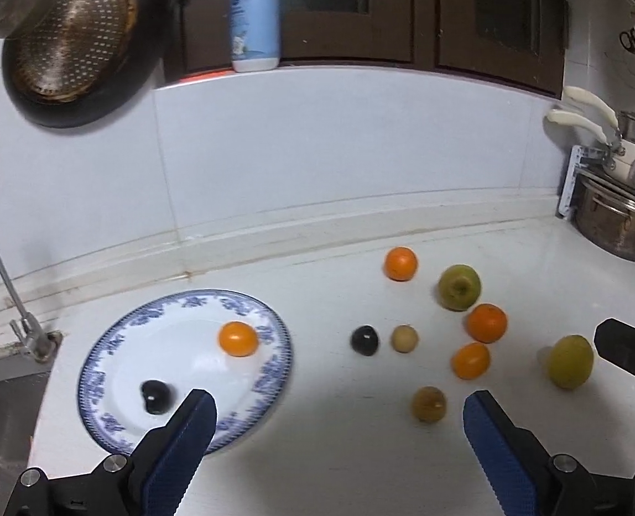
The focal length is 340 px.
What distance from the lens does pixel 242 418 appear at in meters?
0.233

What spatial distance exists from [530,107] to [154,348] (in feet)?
2.190

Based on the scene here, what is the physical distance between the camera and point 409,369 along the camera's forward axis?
0.283 meters

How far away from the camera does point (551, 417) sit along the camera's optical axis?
21.5 cm

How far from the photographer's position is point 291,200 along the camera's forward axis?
17.76 inches

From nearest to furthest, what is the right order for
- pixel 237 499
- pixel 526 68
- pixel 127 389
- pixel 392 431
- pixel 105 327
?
pixel 237 499, pixel 392 431, pixel 127 389, pixel 105 327, pixel 526 68

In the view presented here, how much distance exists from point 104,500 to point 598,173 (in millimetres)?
754

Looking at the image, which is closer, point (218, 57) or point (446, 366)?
point (446, 366)

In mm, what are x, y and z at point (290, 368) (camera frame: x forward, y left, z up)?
(292, 25, -98)

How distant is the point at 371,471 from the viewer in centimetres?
20.0

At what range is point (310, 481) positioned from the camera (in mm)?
196

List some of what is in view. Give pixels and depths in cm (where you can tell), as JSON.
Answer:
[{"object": "soap bottle", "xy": [255, 9]}, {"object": "pan", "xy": [78, 42]}, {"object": "green apple", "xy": [458, 286], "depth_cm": 33.2}, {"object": "dark fruit", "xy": [156, 396], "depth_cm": 23.8}, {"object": "blue-patterned plate", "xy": [123, 423], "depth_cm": 22.8}, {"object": "orange fruit", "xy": [237, 339], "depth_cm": 29.3}]

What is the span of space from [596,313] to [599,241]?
0.255 meters

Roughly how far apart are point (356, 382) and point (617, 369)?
0.949 ft

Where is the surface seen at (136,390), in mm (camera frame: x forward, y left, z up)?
(265, 170, -116)

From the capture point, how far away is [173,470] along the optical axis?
6.9 cm

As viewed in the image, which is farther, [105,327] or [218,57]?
[218,57]

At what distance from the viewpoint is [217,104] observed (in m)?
0.363
